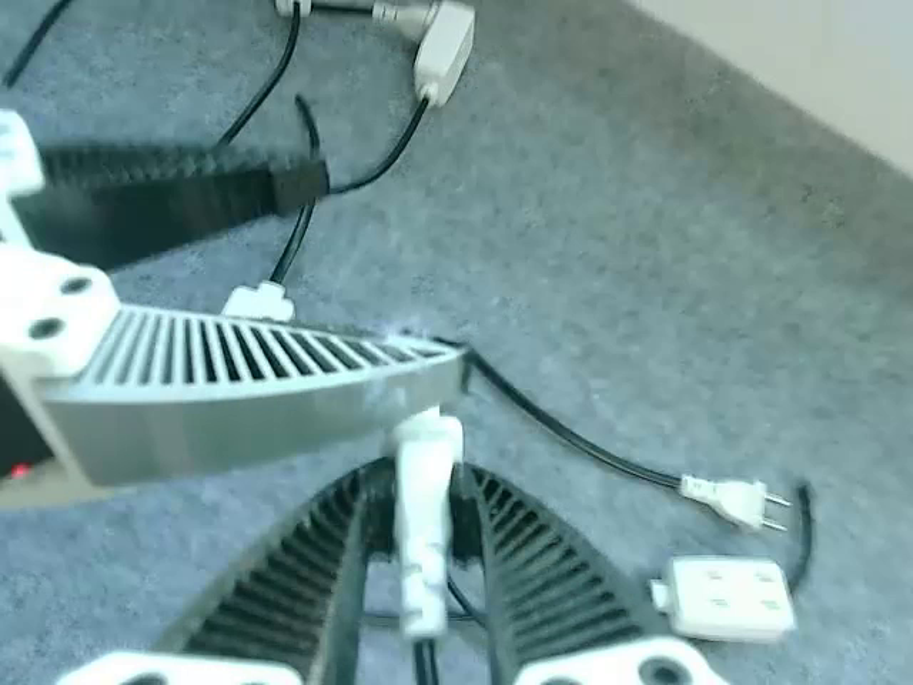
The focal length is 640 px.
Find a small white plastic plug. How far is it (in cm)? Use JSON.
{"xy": [422, 535], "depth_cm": 11.4}
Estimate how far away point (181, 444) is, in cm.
10.2
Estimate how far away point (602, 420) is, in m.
0.316
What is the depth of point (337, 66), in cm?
36.7
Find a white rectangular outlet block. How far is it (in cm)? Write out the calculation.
Position in the image: (719, 597)
Edge pixels: (721, 639), (725, 557)
Span in the image = sqrt((725 - 721)^2 + (639 - 557)^2) = 82 px
Real span ≈ 3.3 cm
Distance from the camera = focal length * real span / span in the image = 640 * 3.3 / 82 = 25.8 cm
